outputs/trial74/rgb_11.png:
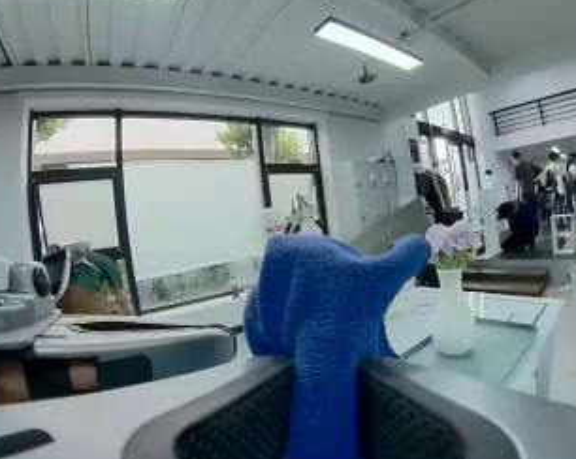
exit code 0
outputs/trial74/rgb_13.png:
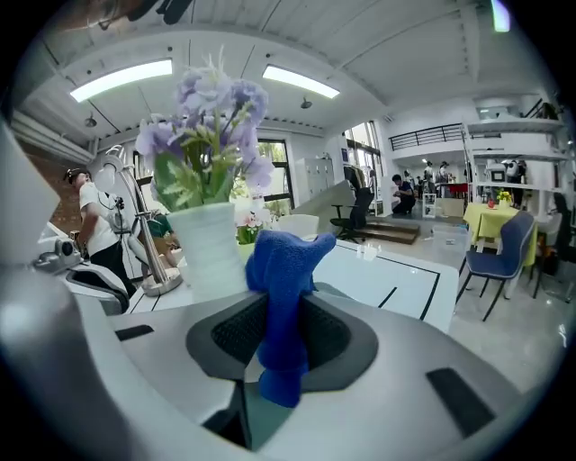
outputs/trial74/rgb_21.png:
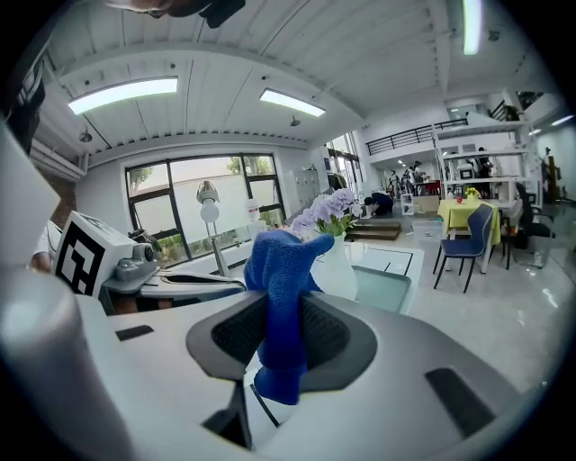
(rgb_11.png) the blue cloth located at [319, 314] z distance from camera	0.10 m.
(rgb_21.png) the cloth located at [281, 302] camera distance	0.09 m.
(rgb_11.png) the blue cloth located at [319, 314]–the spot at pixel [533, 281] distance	3.72 m.
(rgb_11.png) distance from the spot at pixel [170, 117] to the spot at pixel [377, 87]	2.75 m.
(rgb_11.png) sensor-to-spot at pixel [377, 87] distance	3.60 m.
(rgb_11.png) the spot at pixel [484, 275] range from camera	2.86 m.
